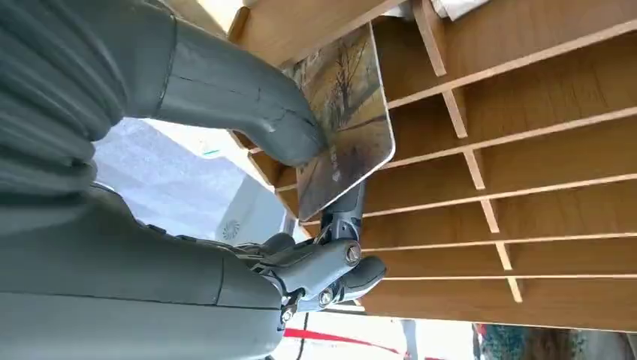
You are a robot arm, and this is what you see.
From where this photo was taken, how far away is pixel [203, 142] in metres? Just the number.
=> 0.266
From where this photo was taken, how far away is pixel [175, 133] in metres? Just the number.
=> 0.257
Measure the straight-line distance from pixel [203, 142] to pixel [175, 133]. Report lengths in metres. Just the number.
=> 0.022
